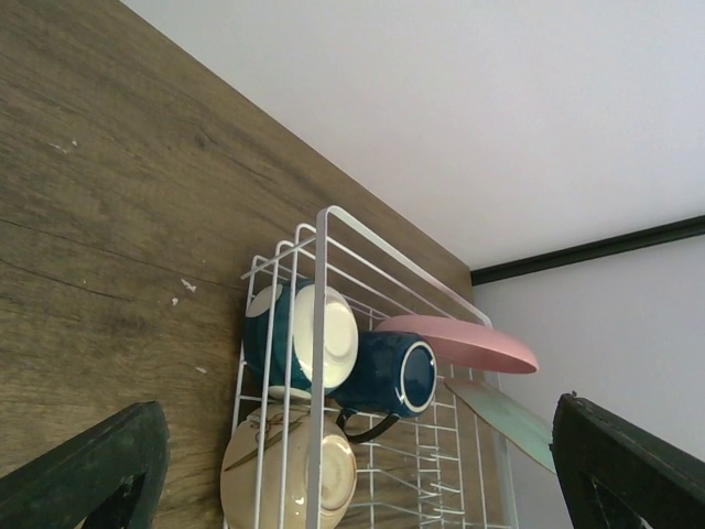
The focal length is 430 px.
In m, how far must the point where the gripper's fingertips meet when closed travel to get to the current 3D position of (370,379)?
0.331

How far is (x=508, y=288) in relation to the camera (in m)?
1.002

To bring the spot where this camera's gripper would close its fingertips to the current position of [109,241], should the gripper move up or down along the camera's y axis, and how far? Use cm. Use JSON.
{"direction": "up", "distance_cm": 5.4}

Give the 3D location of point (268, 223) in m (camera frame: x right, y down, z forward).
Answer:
(-0.096, -0.049, 0.467)

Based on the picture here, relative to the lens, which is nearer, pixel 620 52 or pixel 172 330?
pixel 172 330

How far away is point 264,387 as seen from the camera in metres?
0.335

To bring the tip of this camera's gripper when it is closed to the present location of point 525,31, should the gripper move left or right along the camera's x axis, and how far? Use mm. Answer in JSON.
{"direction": "right", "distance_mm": 165}

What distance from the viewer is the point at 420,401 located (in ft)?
1.422

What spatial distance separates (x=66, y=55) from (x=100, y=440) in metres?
0.358

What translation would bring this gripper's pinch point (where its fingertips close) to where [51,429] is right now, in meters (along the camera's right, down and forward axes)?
(-0.185, 0.062, 0.162)

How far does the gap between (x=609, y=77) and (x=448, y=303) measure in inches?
18.85

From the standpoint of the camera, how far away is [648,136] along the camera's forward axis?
1.892 ft

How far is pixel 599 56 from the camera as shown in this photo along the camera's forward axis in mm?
449

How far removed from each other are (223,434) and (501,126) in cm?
47.7

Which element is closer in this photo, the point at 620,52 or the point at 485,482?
the point at 620,52

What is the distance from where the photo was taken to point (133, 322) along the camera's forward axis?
0.315 meters

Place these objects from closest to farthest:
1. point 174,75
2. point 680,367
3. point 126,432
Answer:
1. point 126,432
2. point 174,75
3. point 680,367

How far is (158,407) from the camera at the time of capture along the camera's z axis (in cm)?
9.1

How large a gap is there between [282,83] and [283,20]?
0.077 meters

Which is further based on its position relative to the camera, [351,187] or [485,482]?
[485,482]

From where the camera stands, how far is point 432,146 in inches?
22.98

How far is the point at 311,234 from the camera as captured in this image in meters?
0.525

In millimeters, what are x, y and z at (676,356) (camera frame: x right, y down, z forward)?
(590, 163, 786)

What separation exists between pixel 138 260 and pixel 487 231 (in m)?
0.663

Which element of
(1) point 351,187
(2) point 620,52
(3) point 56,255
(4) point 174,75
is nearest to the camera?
(3) point 56,255

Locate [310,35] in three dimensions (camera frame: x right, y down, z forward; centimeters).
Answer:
(-4.6, -22.5, 41.5)

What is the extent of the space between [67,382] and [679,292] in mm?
964
